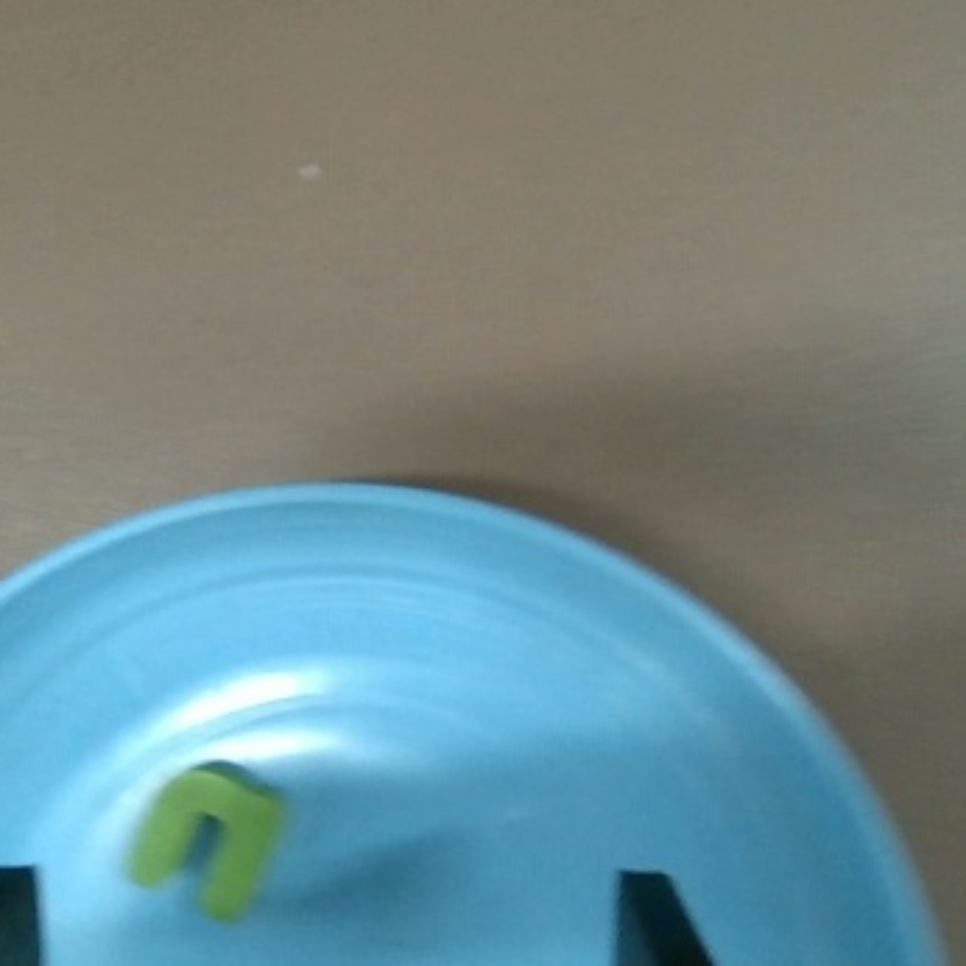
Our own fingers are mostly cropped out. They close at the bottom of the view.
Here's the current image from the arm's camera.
The gripper's remaining advance to be level with the blue plate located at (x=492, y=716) is 1.3 inches.
In its own frame, the gripper should go toward the blue plate by 1.1 inches right and 1.0 inches up.
